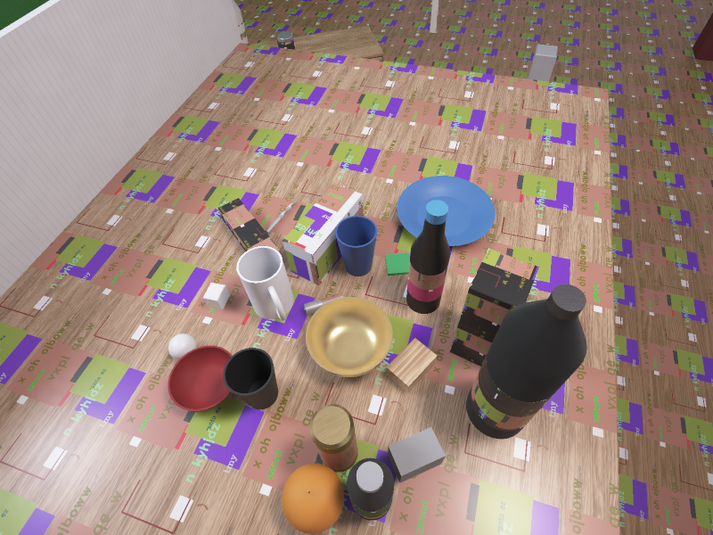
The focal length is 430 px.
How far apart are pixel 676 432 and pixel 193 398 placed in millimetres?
1419

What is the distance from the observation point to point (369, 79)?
1.196 meters

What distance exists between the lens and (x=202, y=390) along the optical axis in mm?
681

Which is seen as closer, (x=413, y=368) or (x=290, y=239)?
(x=413, y=368)

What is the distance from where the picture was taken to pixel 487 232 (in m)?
0.822

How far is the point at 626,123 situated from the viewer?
7.248ft

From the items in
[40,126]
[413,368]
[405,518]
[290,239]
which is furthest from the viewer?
[40,126]

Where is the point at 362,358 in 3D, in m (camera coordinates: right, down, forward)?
(0.009, 0.147, 0.702)

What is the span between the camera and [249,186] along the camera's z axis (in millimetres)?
960

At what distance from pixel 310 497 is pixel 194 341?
323 millimetres

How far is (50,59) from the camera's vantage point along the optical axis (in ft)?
2.621

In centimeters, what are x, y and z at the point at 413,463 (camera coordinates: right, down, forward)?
(7.4, 25.6, 56.5)

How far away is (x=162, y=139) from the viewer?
1.076 metres

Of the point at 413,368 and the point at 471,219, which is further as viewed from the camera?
the point at 471,219

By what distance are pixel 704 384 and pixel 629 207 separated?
31.32 inches

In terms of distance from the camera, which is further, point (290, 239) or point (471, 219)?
point (471, 219)

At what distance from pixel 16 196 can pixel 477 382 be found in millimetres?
866

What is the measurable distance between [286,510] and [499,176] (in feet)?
2.501

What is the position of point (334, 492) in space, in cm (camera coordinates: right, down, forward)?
(-2.7, 27.8, 53.4)

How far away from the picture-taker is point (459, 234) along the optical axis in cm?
84.7

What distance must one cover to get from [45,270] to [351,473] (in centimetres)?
72.8

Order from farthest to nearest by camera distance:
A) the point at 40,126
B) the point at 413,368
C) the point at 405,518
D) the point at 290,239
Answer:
the point at 40,126 → the point at 290,239 → the point at 413,368 → the point at 405,518

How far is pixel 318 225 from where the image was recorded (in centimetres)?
75.7
